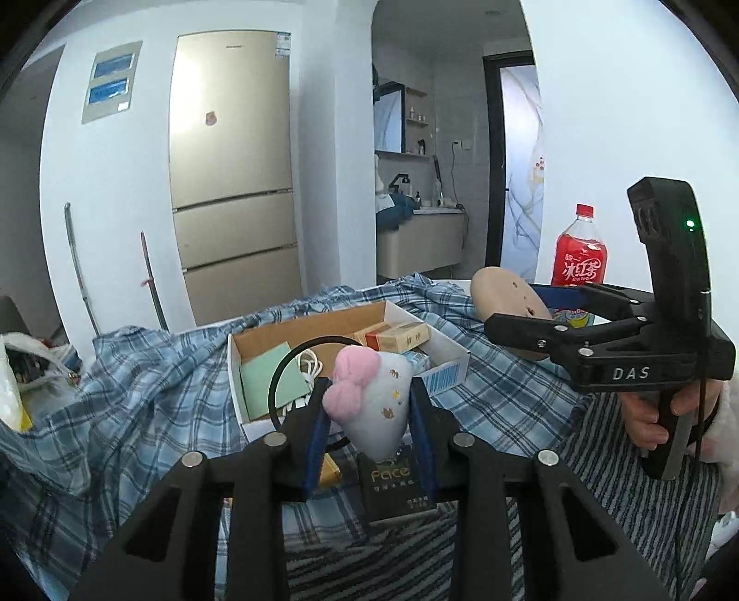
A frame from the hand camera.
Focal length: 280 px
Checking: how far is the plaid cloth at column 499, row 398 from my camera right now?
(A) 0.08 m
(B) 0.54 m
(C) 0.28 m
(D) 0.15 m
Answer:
C
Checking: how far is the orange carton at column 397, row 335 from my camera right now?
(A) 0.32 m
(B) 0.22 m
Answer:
A
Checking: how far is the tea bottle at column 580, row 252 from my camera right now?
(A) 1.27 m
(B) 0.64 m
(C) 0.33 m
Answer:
C
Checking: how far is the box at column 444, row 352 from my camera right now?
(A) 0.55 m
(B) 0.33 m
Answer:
B
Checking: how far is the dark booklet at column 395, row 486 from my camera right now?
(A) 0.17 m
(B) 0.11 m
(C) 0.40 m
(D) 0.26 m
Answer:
A
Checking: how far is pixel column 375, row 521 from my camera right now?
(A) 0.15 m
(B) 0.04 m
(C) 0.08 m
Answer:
A
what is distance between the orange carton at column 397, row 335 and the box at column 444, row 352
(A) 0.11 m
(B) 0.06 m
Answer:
B
